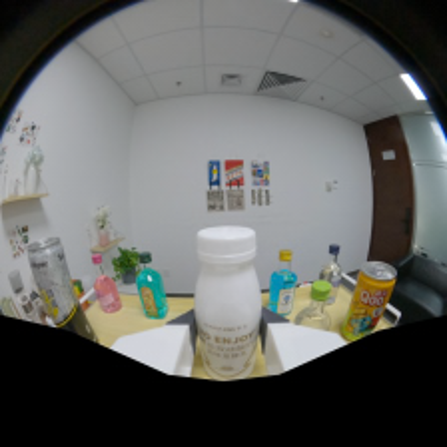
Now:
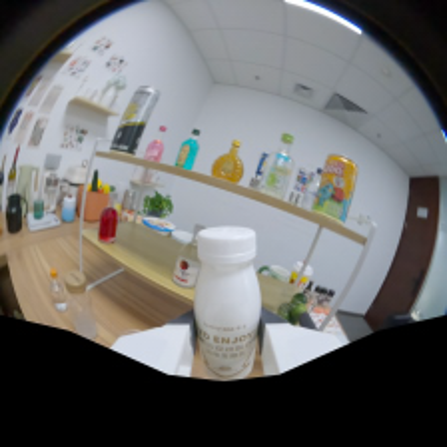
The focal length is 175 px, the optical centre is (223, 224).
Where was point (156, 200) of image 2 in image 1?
[124, 259]
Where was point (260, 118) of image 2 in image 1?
[193, 125]
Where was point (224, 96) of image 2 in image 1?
[149, 116]
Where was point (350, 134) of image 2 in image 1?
[290, 107]
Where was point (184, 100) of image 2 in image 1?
[110, 138]
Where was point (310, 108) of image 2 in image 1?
[241, 95]
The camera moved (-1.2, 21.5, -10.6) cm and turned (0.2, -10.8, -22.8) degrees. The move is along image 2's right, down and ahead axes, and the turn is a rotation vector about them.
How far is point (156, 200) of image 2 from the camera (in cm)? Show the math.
Match in image 1: (124, 259)
Lens distortion: too large to triangulate
Depth: about 145.6 cm
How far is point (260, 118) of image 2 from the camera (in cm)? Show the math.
Match in image 1: (193, 125)
Lens distortion: too large to triangulate
Depth: about 186.9 cm
